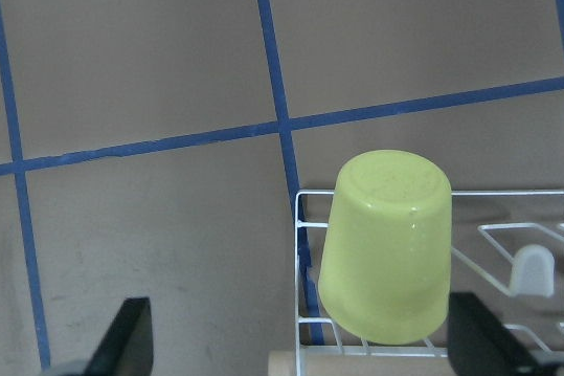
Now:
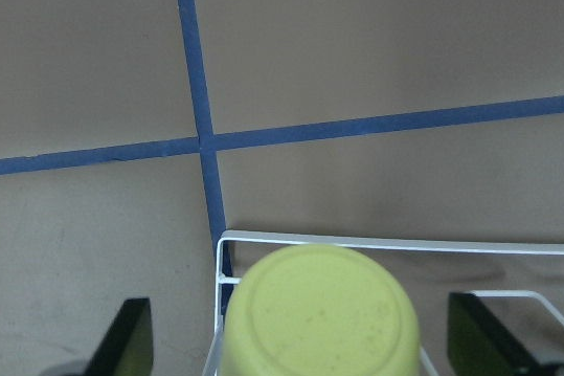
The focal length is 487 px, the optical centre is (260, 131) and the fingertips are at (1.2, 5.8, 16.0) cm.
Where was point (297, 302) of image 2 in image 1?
[378, 173]
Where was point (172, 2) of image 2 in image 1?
[257, 26]
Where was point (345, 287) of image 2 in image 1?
[405, 165]
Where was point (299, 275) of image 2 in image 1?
[377, 163]
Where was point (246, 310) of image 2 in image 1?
[349, 177]
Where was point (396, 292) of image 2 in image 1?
[435, 167]
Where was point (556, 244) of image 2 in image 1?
[546, 189]
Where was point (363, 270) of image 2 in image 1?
[415, 158]
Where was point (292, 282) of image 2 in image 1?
[374, 165]
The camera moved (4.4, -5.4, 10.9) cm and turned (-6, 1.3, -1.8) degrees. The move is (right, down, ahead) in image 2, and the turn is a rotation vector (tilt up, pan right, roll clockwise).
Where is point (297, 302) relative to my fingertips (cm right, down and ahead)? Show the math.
Same point in image 1: (378, 173)
Lens distortion: small
Without the rotation = (378, 173) rotated by (6, -1.3, 1.8) degrees = (365, 125)
Shift in y = 125 - 302 = -177 px
Pixels from centre = 125 - 131 = -6 px
Depth = (focal length * move down - pixels from centre * move ahead) / shift = (487 * (-5.4) - (-6) * 10.9) / (-177) = (-2629.8 - (-65.4)) / (-177) = -2564.4 / (-177) = 14.5 cm
Right of the camera = (x - centre x) * depth / focal length = (297 - 260) * 14.5 / 487 = 1.1 cm
Down from the camera = (y - centre y) * depth / focal length = (302 - 131) * 14.5 / 487 = 5.1 cm
From the fingertips = (right, down, depth) - fingertips = (1.1, 5.1, 14.5) - (1.2, 5.8, 16.0) = (-0.1, -0.7, -1.5) cm
Would closing now pinch that exact spot? yes
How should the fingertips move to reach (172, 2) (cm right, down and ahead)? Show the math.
Same point in image 1: (257, 26)
Lens distortion: small
Without the rotation = (257, 26) rotated by (6, -1.3, 1.8) degrees = (250, -29)
Shift in x = 250 - 172 = 78 px
Pixels from centre = 250 - 260 = -10 px
Depth = (focal length * move right - pixels from centre * move ahead) / shift = (487 * 4.4 - (-10) * 10.9) / 78 = (2142.8 - (-109)) / 78 = 2251.8 / 78 = 28.9 cm
Right of the camera = (x - centre x) * depth / focal length = (172 - 260) * 28.9 / 487 = -5.2 cm
Down from the camera = (y - centre y) * depth / focal length = (2 - 131) * 28.9 / 487 = -7.7 cm
From the fingertips = (right, down, depth) - fingertips = (-5.2, -7.7, 28.9) - (1.2, 5.8, 16.0) = (-6.4, -13.5, 12.9) cm
Would closing now pinch that exact spot? no
